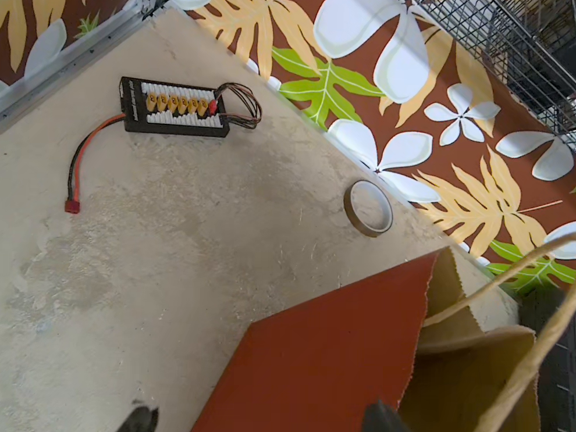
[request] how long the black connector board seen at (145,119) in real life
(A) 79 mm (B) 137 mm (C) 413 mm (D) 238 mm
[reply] (B)
